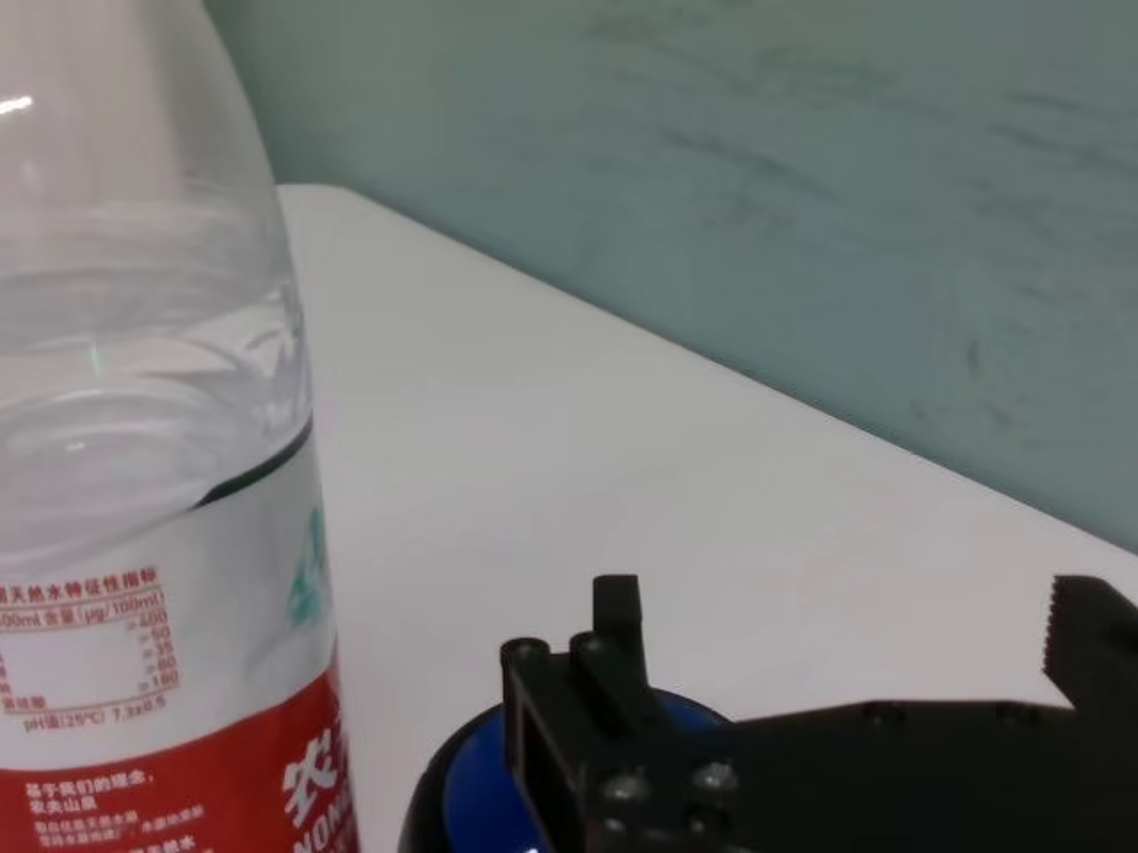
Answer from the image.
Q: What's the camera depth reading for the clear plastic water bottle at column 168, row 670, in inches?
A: ~5.7 inches
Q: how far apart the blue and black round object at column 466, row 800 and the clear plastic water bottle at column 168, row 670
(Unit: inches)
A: ~3.5 inches
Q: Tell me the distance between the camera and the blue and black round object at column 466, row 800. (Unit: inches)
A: ~8.5 inches
